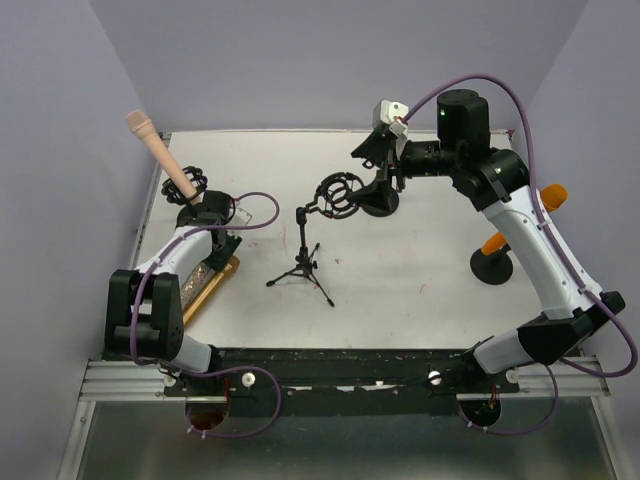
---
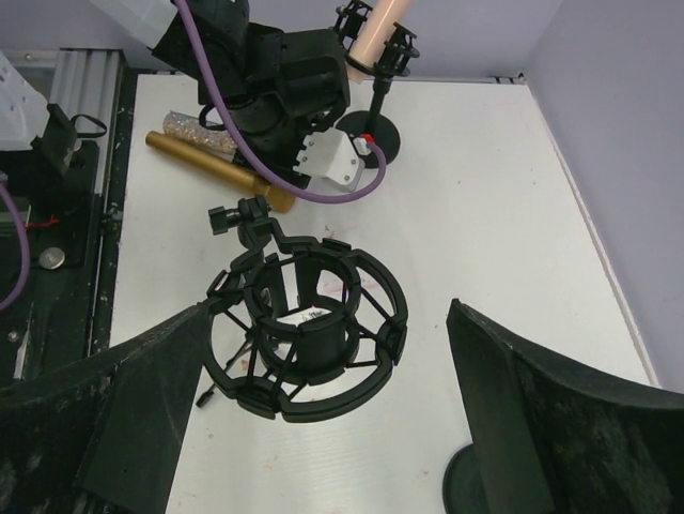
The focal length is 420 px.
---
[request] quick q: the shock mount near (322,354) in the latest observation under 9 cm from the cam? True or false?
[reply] False
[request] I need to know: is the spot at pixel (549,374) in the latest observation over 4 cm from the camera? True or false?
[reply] True
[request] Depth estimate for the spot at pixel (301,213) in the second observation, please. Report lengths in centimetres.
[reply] Approximately 61.1 cm
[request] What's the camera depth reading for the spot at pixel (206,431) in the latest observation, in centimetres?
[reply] Approximately 47.3 cm
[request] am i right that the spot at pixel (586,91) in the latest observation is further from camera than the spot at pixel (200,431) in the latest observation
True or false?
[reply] True
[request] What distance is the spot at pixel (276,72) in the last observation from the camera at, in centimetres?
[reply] Approximately 35.6 cm
